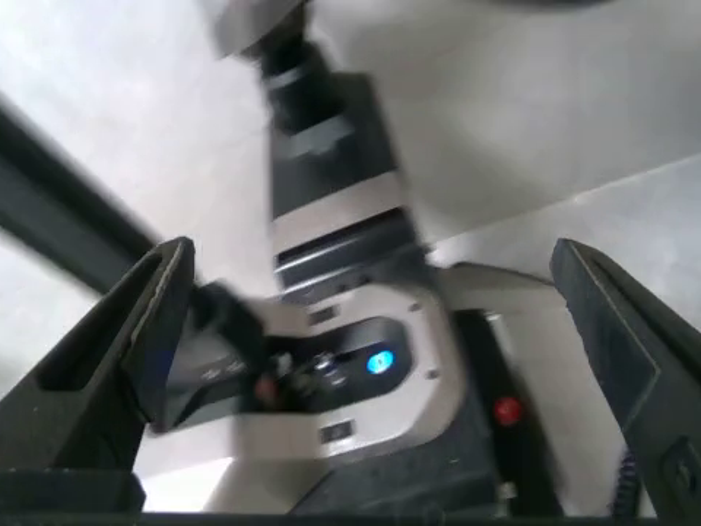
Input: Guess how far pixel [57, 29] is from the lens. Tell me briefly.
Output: Estimated at 60.0 cm.
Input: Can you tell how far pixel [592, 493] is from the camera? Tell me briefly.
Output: About 46.9 cm from the camera.
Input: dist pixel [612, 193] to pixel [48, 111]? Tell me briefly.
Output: It's about 93.7 cm.
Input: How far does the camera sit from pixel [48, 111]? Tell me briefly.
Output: About 68.4 cm from the camera.
